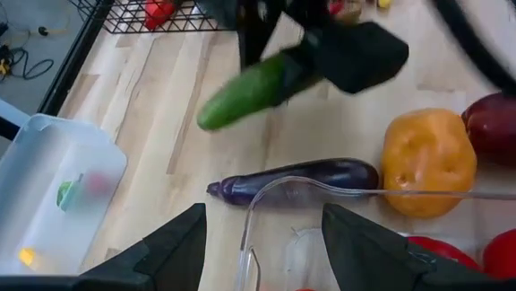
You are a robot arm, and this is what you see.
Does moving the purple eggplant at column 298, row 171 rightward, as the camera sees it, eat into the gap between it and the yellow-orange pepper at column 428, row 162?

yes

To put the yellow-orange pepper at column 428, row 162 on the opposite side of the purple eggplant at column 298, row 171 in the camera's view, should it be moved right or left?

left

